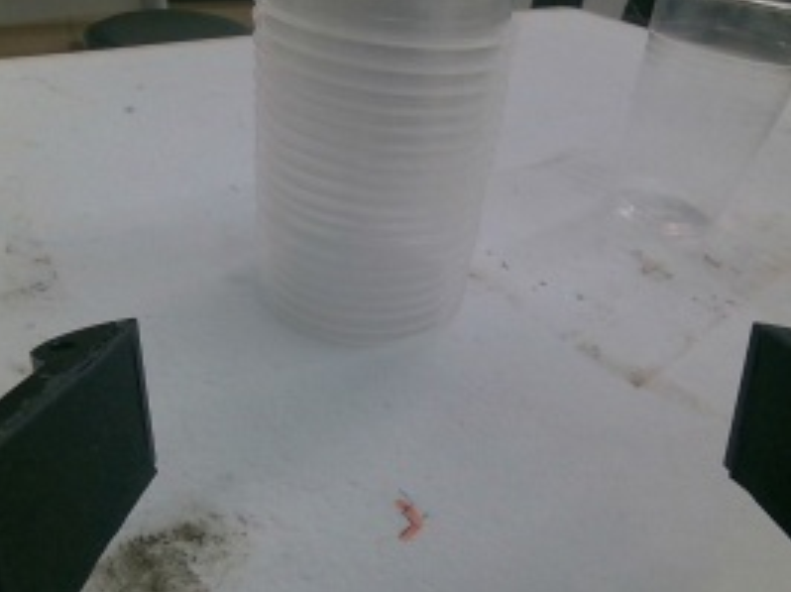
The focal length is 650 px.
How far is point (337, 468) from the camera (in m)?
0.156
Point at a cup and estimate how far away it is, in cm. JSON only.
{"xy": [735, 37], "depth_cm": 22.6}
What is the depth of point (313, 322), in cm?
19.3
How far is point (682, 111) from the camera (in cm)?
25.5
